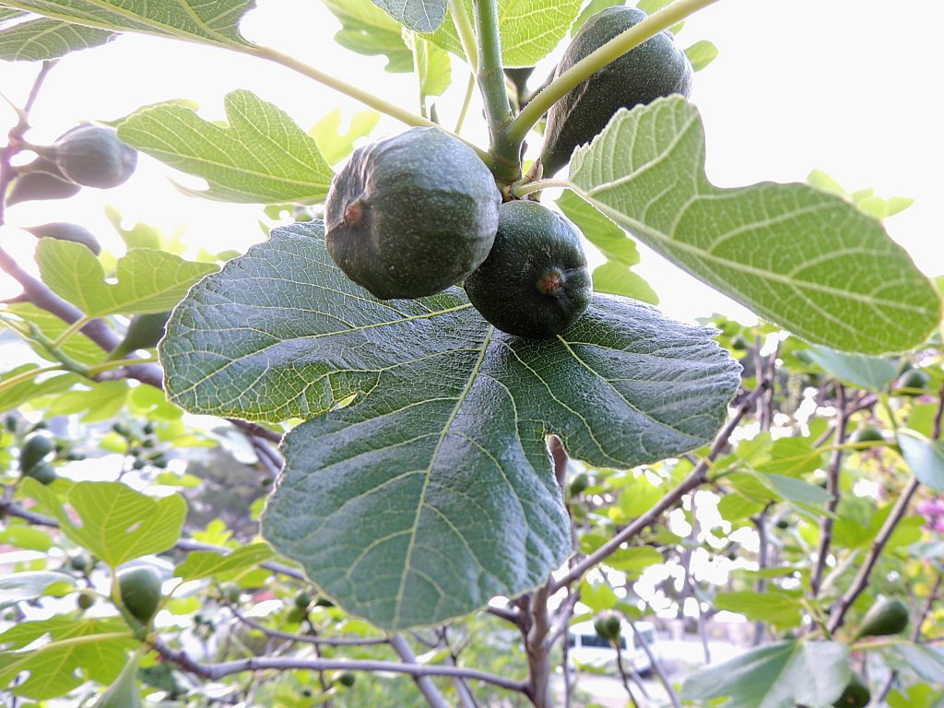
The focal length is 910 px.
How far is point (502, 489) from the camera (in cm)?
28.3
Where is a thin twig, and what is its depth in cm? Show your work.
Position in the image: (665, 501)
Opposite edges: (551, 591), (769, 385)
Size in the image = sqrt((769 - 551)^2 + (591 - 385)^2) = 300 px
Physical size: about 22.3 cm
Depth = focal length * physical size / size in the image = 910 * 22.3 / 300 = 67.6 cm
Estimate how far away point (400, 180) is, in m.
0.278
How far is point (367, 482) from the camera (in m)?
0.278
